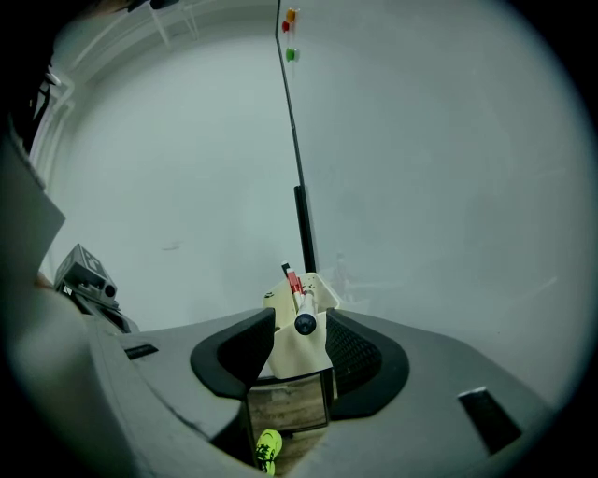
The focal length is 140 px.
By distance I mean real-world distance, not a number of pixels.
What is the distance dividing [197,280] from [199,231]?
0.25m

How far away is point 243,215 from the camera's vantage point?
25.53 inches

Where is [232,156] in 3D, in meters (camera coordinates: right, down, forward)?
(-0.345, -0.416, 0.619)

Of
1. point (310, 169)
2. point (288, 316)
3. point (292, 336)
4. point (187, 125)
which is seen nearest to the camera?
point (292, 336)

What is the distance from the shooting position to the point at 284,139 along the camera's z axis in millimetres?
657

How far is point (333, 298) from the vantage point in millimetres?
167

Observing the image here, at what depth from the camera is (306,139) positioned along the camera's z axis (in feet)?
0.62

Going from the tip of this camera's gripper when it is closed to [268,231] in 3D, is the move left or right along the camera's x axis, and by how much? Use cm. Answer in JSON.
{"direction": "left", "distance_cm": 14.5}

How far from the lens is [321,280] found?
0.724 feet

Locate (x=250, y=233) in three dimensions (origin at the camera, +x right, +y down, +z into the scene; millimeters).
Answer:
(-237, -20, 659)

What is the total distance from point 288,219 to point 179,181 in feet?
2.03

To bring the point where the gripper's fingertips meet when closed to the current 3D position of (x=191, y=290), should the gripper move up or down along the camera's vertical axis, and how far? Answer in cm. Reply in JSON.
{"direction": "down", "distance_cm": 23.0}

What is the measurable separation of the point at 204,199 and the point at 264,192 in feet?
1.02

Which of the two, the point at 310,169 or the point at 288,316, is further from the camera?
the point at 288,316

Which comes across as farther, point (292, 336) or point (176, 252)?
point (176, 252)

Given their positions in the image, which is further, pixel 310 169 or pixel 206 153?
pixel 206 153

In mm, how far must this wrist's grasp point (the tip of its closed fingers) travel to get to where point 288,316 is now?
164

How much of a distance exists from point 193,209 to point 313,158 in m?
0.69

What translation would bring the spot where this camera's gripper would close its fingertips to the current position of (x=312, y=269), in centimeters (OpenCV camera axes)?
(3.1, 0.7, 15.9)

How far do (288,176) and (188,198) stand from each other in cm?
52.6

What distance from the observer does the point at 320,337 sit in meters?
0.14

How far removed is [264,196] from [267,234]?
0.19 meters

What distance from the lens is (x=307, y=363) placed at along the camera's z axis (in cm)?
14.6

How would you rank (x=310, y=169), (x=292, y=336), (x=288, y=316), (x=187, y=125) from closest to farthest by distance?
(x=292, y=336), (x=310, y=169), (x=288, y=316), (x=187, y=125)

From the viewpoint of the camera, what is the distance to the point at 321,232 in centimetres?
20.4

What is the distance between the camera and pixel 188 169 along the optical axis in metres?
0.58

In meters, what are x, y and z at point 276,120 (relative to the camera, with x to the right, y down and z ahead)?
(-0.132, -0.647, 0.641)
